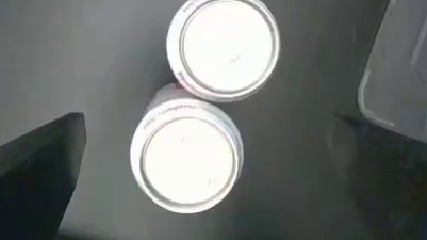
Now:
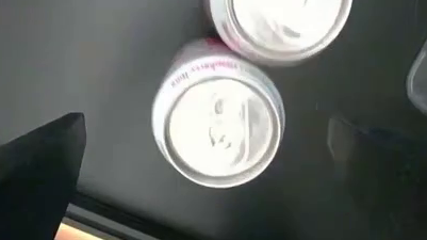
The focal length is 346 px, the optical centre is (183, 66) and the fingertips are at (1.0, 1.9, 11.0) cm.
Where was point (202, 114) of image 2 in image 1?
[171, 151]
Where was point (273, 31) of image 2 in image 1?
[219, 74]
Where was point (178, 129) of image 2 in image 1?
[151, 167]
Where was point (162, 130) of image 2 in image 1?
[139, 170]
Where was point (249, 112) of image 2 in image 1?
[210, 145]
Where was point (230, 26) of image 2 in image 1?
[185, 73]
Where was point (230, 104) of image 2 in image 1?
[193, 140]
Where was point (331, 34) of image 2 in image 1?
[267, 72]
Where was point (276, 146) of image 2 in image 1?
[236, 170]
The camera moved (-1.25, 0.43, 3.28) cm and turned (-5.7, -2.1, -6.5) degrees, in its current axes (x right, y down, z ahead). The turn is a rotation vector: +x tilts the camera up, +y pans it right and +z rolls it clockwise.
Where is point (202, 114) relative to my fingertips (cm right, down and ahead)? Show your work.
Match in image 1: (171, 151)
Lens distortion: small
Corrected for the turn = (171, 151) rotated by (5.7, 2.1, 6.5) degrees = (176, 114)
Disparity in x = 176 - 202 = -26 px
Pixels from centre = 176 - 183 = -7 px
Depth = (focal length * move right - pixels from centre * move ahead) / disparity = (346 * (-1.25) - (-7) * 3.28) / (-26) = (-432.5 - (-22.96)) / (-26) = -409.54 / (-26) = 15.8 cm
Right of the camera = (x - centre x) * depth / focal length = (202 - 183) * 15.8 / 346 = 0.9 cm
Down from the camera = (y - centre y) * depth / focal length = (114 - 66) * 15.8 / 346 = 2.2 cm
Offset = (right, down, depth) - fingertips = (0.9, 2.2, 15.8) - (1.0, 1.9, 11.0) = (-0.1, 0.3, 4.8) cm
Would closing now pinch that exact spot? no
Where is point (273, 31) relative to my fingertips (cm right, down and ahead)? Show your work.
Match in image 1: (219, 74)
Lens distortion: small
Corrected for the turn = (219, 74) rotated by (5.7, 2.1, 6.5) degrees = (233, 44)
Disparity in x = 233 - 273 = -40 px
Pixels from centre = 233 - 183 = 50 px
Depth = (focal length * move right - pixels from centre * move ahead) / disparity = (346 * (-1.25) - 50 * 3.28) / (-40) = (-432.5 - 164) / (-40) = -596.5 / (-40) = 14.9 cm
Right of the camera = (x - centre x) * depth / focal length = (273 - 183) * 14.9 / 346 = 3.9 cm
Down from the camera = (y - centre y) * depth / focal length = (31 - 66) * 14.9 / 346 = -1.5 cm
Offset = (right, down, depth) - fingertips = (3.9, -1.5, 14.9) - (1.0, 1.9, 11.0) = (2.9, -3.4, 3.9) cm
Would closing now pinch that exact spot? no
